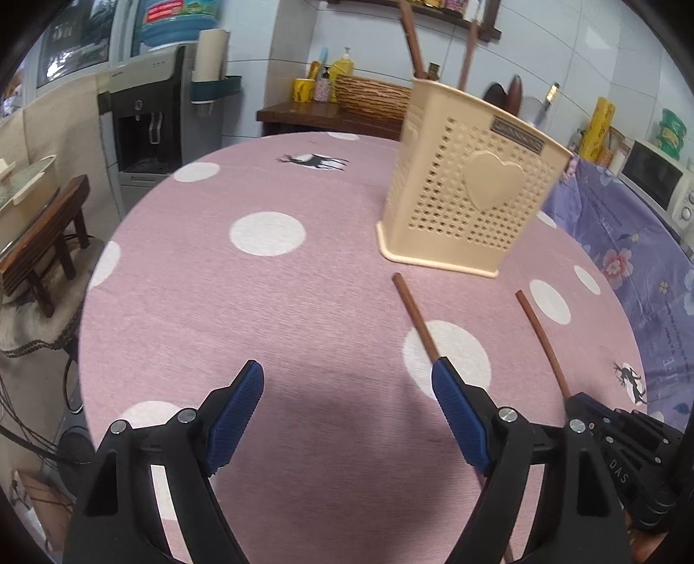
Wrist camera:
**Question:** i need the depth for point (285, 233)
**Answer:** Looks like 0.237 m.

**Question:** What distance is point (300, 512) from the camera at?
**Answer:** Somewhere near 0.095 m.

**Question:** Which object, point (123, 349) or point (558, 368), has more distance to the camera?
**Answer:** Probably point (558, 368).

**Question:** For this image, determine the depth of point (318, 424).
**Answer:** About 0.131 m.

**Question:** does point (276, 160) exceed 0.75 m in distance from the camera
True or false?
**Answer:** false

